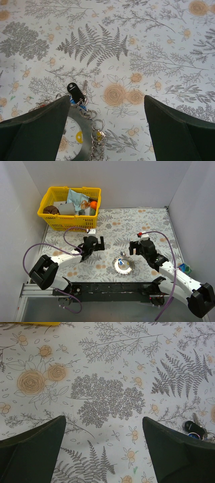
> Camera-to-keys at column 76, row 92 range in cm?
Around 26.4 cm.
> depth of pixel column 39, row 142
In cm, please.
Around 8.4 cm.
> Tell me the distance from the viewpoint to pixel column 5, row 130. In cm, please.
Around 5.6 cm.
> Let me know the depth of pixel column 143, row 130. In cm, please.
Around 24.7 cm.
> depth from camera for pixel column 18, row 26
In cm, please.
Around 31.0 cm.
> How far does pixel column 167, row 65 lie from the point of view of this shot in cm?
Around 26.7 cm.
